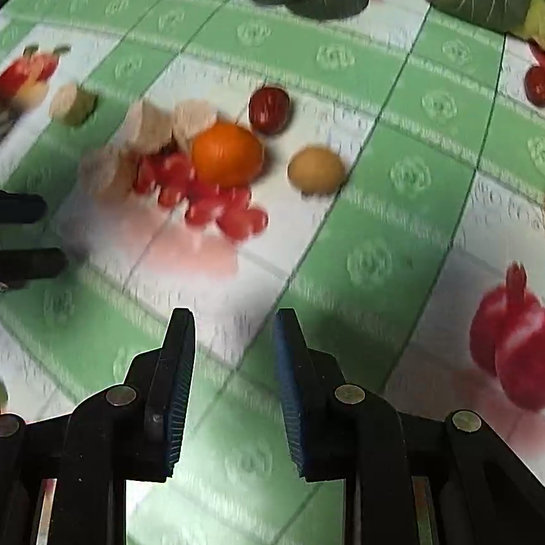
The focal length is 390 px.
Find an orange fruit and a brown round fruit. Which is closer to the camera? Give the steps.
Orange fruit: pixel (228, 156), depth: about 16.8 cm
Brown round fruit: pixel (270, 102), depth: about 18.8 cm
Comparison: 16.8 < 18.8
Closer: orange fruit
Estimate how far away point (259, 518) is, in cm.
13.1
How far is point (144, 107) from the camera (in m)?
0.19
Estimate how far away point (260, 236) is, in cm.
18.0
